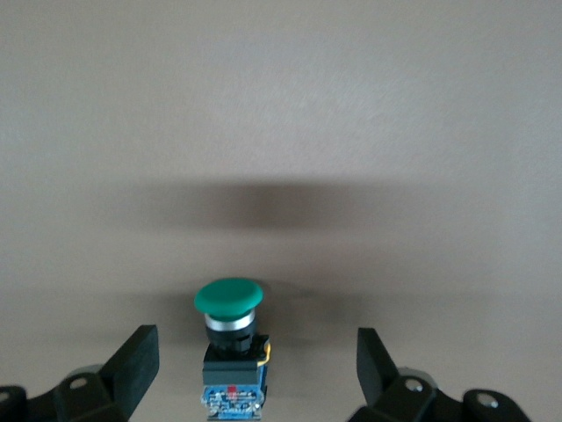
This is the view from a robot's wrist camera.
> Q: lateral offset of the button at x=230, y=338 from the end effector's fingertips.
18 mm left
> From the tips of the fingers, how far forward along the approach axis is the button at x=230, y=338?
about 24 mm
